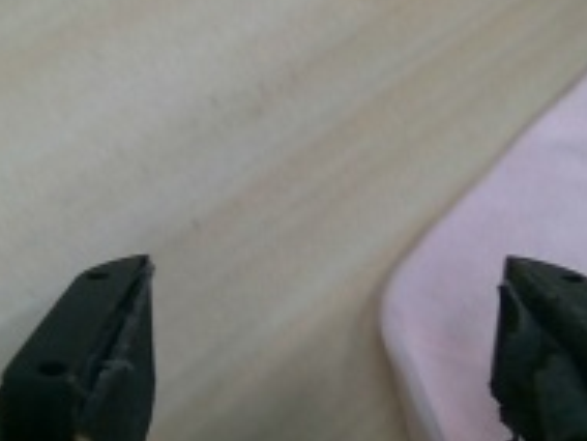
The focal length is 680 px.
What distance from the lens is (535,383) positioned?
0.087 meters

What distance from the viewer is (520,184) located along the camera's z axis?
15.3 cm

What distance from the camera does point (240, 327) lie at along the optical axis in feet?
0.428

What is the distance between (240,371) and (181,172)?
0.141 ft

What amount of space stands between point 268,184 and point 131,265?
5.4 centimetres

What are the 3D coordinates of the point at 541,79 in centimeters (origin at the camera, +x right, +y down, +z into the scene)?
(6.0, -3.4, 16.9)

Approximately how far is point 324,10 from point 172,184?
58 mm

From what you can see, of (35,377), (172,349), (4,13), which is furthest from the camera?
(4,13)

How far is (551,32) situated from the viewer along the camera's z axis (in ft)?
0.577

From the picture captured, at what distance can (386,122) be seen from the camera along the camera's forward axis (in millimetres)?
156

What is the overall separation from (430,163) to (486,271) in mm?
28

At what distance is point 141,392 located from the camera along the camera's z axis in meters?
0.090

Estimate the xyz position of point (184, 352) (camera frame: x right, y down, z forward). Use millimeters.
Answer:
(-21, 25, 126)

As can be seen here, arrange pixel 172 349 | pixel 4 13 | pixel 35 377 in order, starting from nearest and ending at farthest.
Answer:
pixel 35 377, pixel 172 349, pixel 4 13

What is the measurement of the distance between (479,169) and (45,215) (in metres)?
0.095

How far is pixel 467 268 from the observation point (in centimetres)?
14.1

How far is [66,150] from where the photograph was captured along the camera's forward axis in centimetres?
13.7

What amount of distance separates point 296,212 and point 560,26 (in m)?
0.089

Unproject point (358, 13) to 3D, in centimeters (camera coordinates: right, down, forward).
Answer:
(1.5, -4.9, 16.6)

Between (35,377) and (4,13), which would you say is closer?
(35,377)

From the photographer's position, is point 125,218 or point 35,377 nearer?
point 35,377

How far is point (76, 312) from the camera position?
0.263 ft

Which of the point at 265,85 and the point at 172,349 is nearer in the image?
the point at 172,349
